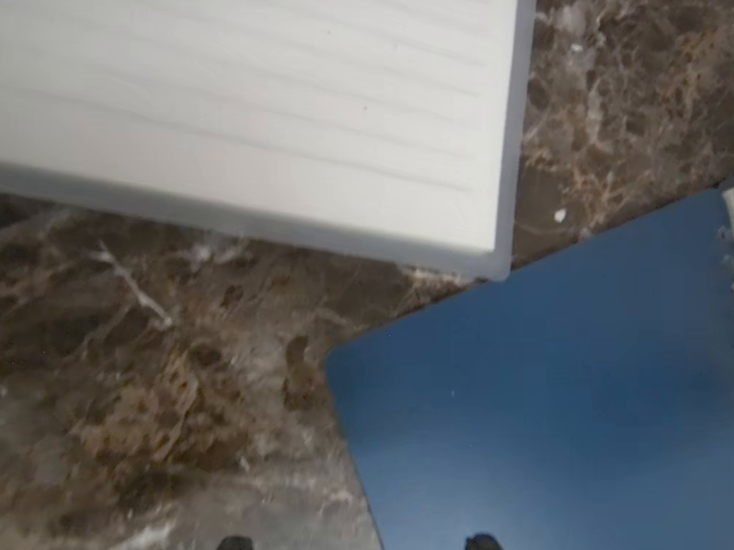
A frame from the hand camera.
Which is closer: point (659, 125), point (389, 299)? -> point (389, 299)
Is point (599, 325) located more distant from the camera compared to point (23, 278)? -> Yes.
point (456, 162) further from lens than point (92, 120) -> Yes.
Say whether point (210, 224) is located less than 70 mm from the camera that shot this. -> No.
Judging from the image, how far is point (210, 224) from point (389, 299), in mm? Leave out the unit. -> 53
Estimate, in the real 3D scene, the distance from point (92, 120) to point (456, 162). Measure in mm. Leave out the unit. -> 94
